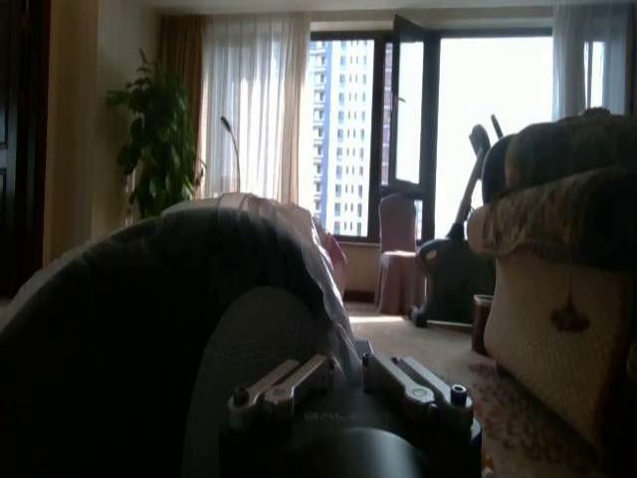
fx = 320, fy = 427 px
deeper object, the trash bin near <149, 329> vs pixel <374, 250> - pixel <374, 250>
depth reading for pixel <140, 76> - 3.13 m
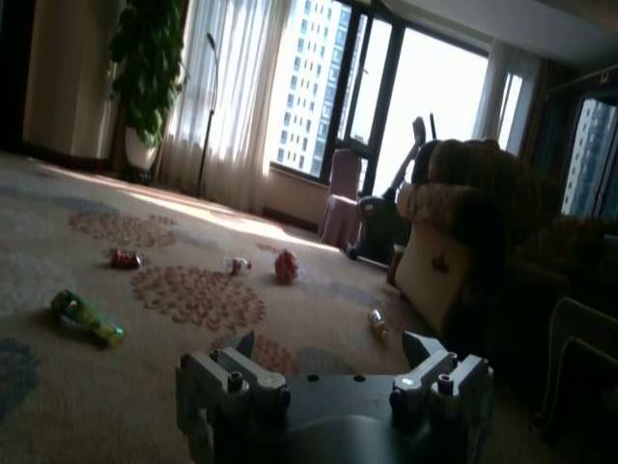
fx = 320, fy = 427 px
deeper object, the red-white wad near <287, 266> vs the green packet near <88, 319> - the red-white wad
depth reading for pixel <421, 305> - 1.94 m
